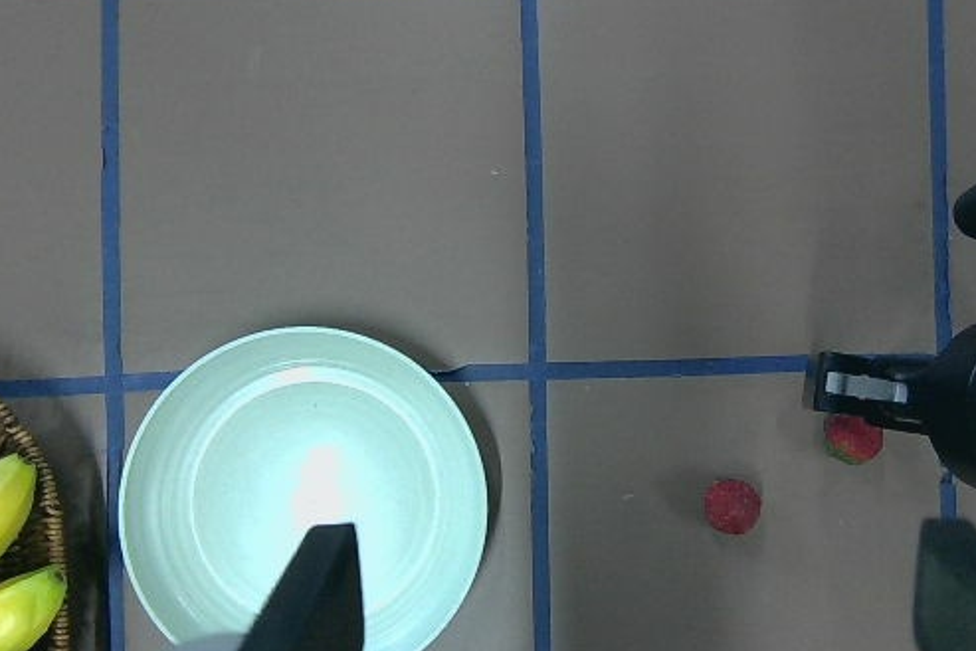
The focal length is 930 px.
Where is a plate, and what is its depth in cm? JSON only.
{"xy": [292, 430], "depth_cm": 51.4}
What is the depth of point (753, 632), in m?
0.530
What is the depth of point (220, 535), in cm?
51.0
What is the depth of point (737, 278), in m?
0.532
